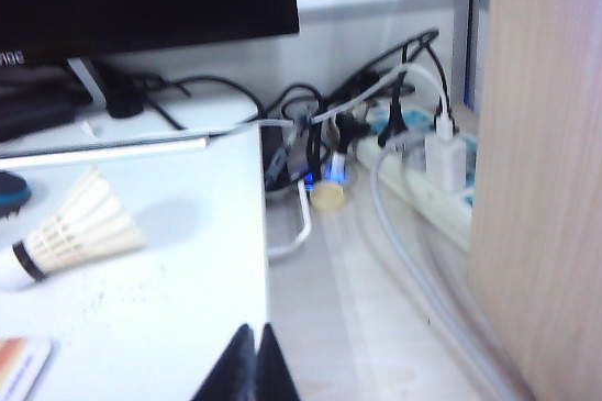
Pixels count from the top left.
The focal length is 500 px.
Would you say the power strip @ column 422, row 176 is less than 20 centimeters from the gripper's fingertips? Nope.
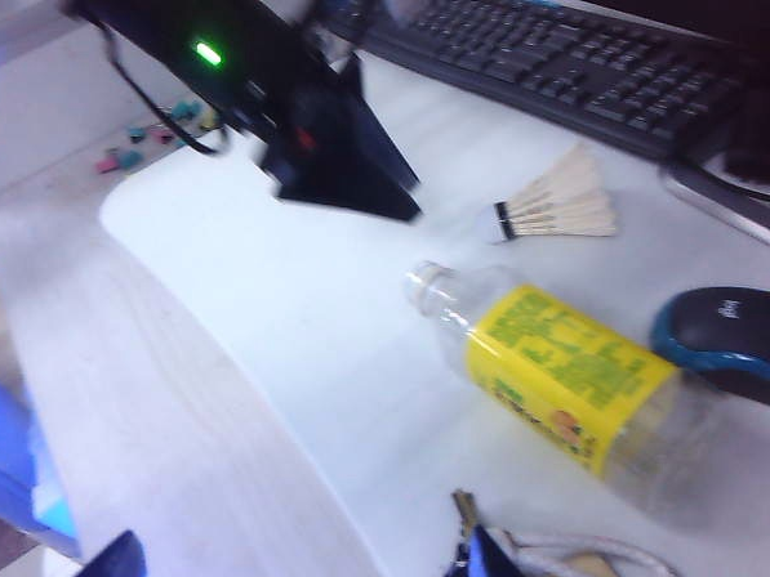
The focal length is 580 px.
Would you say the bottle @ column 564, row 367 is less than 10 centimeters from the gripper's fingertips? Nope.
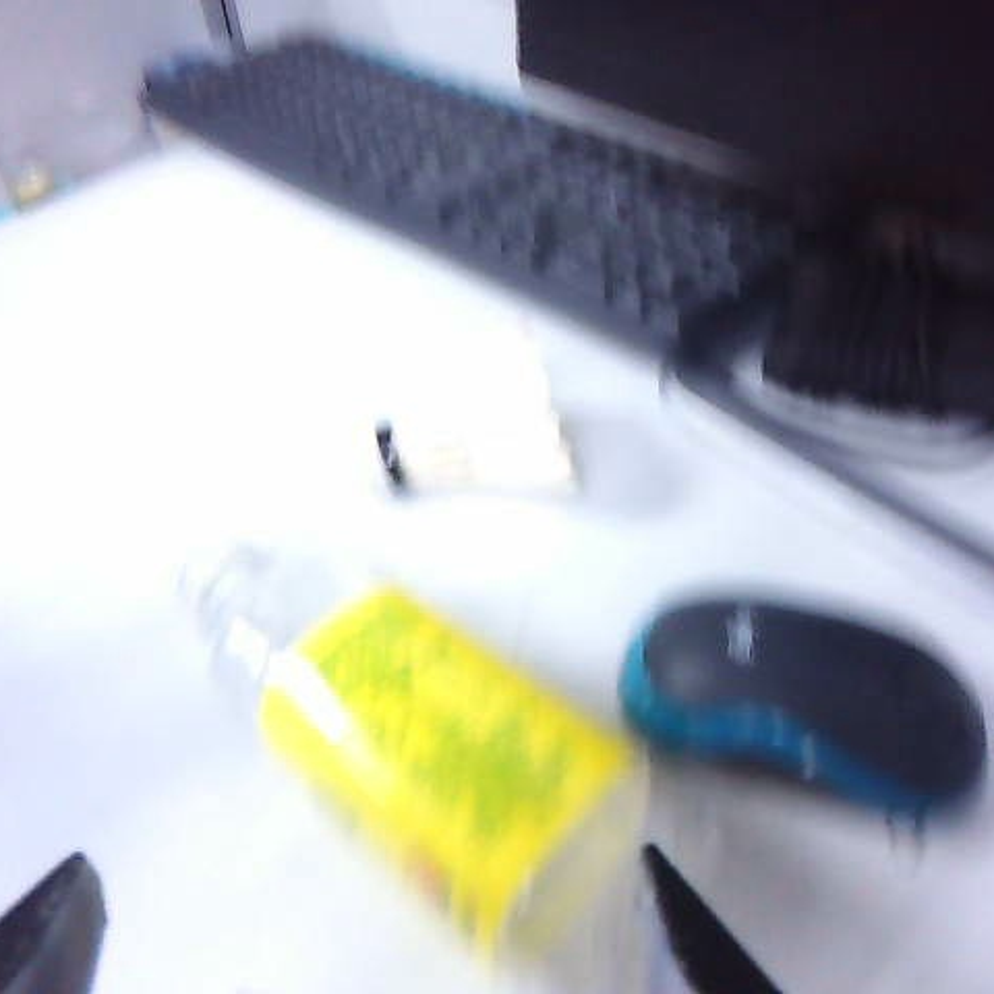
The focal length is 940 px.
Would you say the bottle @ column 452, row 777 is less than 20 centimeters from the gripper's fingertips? Yep.
